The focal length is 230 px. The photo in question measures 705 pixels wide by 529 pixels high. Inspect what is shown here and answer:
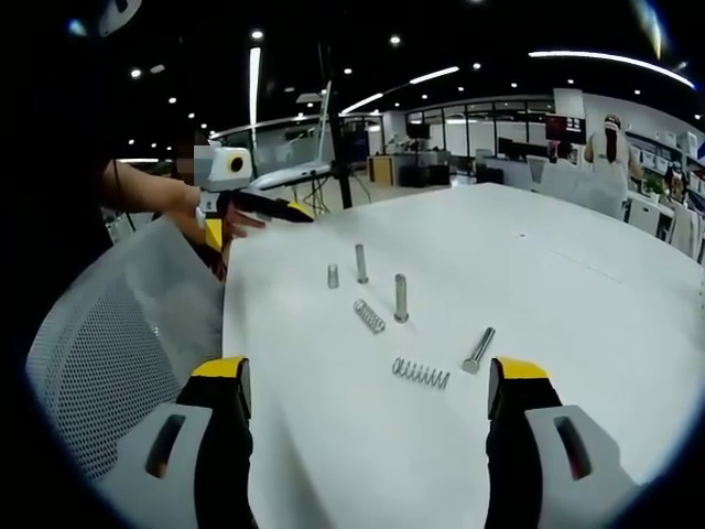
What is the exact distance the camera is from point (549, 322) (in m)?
0.207

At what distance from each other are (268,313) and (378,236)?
0.984 feet

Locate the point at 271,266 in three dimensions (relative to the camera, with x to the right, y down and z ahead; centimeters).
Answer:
(-17.8, 1.1, 43.9)

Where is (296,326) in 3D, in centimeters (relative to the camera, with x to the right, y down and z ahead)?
(-7.9, 8.1, 27.2)

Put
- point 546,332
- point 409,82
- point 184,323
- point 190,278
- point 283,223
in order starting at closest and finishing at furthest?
point 546,332 → point 184,323 → point 190,278 → point 283,223 → point 409,82

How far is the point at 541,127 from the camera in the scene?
128.00 inches

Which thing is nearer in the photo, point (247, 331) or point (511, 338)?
point (511, 338)

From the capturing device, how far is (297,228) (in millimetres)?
647

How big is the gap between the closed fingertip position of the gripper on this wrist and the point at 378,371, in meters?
0.087

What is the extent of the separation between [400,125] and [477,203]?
5.838 m

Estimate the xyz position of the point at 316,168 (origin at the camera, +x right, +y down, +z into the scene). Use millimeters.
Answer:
(-121, -251, 591)

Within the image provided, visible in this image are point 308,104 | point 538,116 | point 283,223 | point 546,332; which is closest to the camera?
point 546,332

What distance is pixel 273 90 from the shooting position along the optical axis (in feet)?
12.259

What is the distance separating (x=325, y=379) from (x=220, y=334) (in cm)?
19.7

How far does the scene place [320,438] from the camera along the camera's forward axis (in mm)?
143

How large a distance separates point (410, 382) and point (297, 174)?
1.874 ft

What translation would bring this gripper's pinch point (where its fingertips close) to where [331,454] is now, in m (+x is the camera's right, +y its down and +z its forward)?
(-0.027, 0.083, 0.003)

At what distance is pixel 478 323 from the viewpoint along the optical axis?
0.779ft

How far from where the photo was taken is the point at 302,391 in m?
0.186

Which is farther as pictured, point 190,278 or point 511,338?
point 190,278

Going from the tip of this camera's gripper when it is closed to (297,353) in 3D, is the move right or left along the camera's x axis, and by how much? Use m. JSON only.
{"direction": "left", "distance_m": 0.072}

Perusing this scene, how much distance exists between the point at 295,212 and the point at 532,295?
14.99 inches

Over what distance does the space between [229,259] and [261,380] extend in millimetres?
394

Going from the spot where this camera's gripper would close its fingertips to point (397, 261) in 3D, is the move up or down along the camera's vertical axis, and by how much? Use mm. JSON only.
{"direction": "up", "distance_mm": 60}

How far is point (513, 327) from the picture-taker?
21.7cm

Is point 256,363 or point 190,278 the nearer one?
point 256,363

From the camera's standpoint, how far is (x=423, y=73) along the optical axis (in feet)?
12.232
